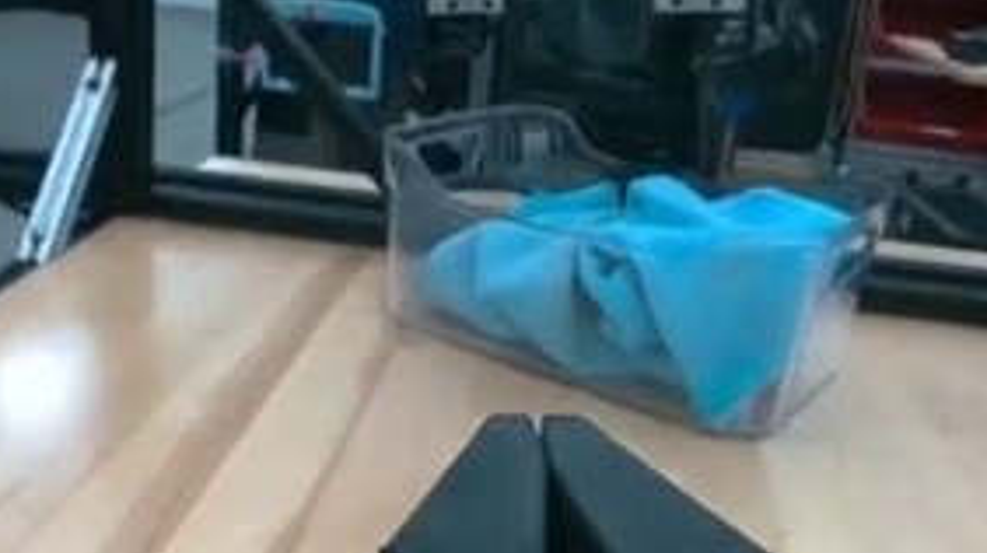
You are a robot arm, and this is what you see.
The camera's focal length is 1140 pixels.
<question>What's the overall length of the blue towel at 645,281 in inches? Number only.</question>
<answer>6.3</answer>
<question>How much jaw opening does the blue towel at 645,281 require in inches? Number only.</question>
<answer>4.3</answer>
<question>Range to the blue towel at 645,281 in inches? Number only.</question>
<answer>21.3</answer>
